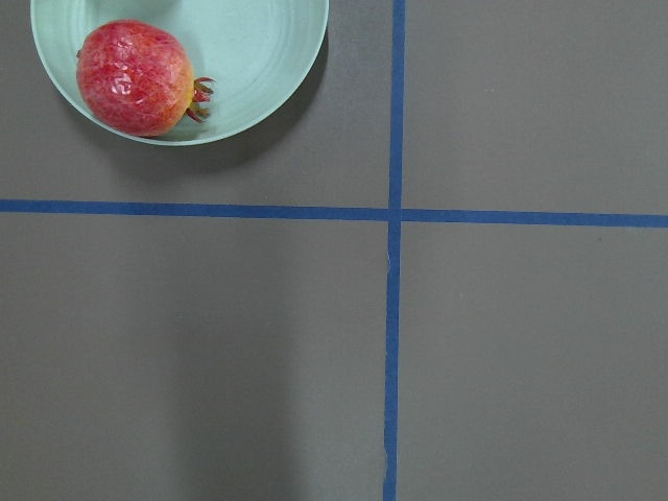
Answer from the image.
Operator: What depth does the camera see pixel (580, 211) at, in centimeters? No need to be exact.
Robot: 39
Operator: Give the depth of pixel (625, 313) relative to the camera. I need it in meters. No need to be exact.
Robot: 0.39
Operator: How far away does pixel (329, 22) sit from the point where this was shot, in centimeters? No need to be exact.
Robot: 39
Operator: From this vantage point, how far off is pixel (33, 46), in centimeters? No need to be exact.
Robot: 39
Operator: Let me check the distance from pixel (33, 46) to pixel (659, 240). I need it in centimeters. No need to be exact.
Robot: 53
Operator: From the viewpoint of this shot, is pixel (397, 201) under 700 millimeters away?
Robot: yes
